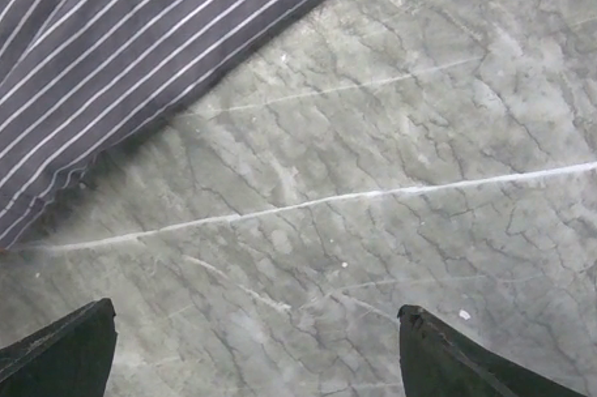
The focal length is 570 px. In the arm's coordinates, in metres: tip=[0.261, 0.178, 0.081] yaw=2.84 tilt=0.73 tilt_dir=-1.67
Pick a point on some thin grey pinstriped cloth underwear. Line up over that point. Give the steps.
Thin grey pinstriped cloth underwear: pixel (92, 28)
Where the gripper would land: (293, 265)
Error right in the picture ≈ -0.066 m
Error up in the picture ≈ 0.084 m
Picture right, in the arm's axes = (cos(yaw), sin(yaw)) = (cos(2.84), sin(2.84)) = (-0.955, 0.297)
Picture up, in the arm's axes = (-sin(yaw), cos(yaw)) = (-0.297, -0.955)
Move = error right * picture right + error up * picture up = -0.066 * (-0.955, 0.297) + 0.084 * (-0.297, -0.955) = (0.038, -0.100) m
Target = tip + move = (0.261, 0.178) + (0.038, -0.100) = (0.299, 0.078) m
Length of the move = sqrt(0.038^2 + (-0.100)^2) = 0.107 m
Lined up before the move (within 0.02 m)? 0.107 >= 0.02, so no
